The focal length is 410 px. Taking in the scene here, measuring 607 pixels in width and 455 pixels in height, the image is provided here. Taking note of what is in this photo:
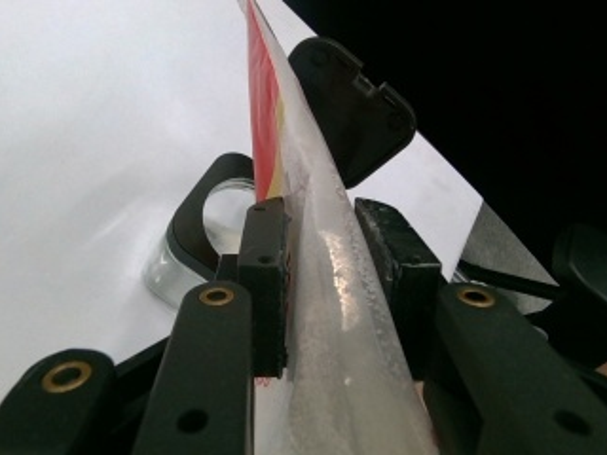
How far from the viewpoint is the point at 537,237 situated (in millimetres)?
1320

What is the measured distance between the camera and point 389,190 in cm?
41.1

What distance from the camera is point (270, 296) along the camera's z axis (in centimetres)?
8.2

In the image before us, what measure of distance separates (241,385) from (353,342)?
25 mm

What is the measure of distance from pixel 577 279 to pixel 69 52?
44.5 centimetres

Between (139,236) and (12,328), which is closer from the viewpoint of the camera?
(12,328)

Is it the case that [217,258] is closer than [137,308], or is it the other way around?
[217,258]

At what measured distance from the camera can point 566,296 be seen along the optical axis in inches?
14.93

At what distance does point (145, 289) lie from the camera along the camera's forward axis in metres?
0.260

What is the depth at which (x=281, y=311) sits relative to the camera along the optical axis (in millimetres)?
83

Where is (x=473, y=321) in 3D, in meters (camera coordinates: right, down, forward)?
(0.028, 0.016, 0.071)

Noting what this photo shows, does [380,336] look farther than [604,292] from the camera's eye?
No

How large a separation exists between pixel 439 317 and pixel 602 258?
38.6cm

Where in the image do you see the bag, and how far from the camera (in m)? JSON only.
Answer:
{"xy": [323, 285], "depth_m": 0.081}

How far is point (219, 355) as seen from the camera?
2.39 inches

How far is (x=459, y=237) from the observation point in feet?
1.432

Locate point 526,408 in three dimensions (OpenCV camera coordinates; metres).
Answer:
(0.028, 0.023, 0.054)

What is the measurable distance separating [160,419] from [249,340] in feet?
0.060
